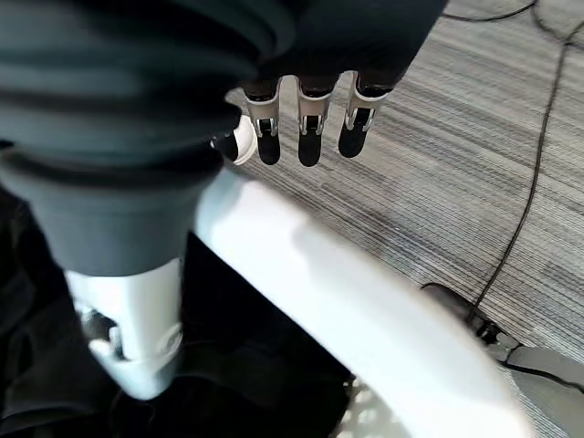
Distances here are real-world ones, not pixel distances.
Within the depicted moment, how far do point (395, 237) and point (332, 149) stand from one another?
0.733 feet

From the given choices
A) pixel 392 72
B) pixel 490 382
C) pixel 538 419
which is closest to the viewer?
pixel 490 382

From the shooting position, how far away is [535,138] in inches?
20.42

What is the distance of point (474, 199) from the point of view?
1.721ft

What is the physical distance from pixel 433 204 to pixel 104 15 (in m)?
0.595

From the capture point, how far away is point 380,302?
68 millimetres

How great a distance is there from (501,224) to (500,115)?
21.1cm

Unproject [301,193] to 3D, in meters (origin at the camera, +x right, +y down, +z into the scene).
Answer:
(0.050, -0.082, 0.609)

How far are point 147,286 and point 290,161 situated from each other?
1.946 ft

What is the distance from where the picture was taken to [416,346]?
63mm

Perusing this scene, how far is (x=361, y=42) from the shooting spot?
6.2cm

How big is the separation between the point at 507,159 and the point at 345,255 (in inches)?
24.43

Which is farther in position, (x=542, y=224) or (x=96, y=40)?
(x=542, y=224)

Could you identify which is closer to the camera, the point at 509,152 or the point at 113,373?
the point at 113,373

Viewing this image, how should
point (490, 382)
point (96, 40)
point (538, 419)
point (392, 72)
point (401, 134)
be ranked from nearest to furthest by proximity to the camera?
point (96, 40) → point (490, 382) → point (392, 72) → point (538, 419) → point (401, 134)

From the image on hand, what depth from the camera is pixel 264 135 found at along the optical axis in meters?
0.161

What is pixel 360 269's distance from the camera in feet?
0.233

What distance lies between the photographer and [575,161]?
49.6 centimetres

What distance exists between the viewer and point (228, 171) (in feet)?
0.272

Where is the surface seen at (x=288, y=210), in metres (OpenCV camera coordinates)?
(0.003, -0.006, 0.080)

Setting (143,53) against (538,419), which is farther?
(538,419)

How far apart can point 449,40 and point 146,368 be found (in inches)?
30.46

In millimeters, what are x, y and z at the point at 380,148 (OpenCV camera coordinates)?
(208, -170, 582)
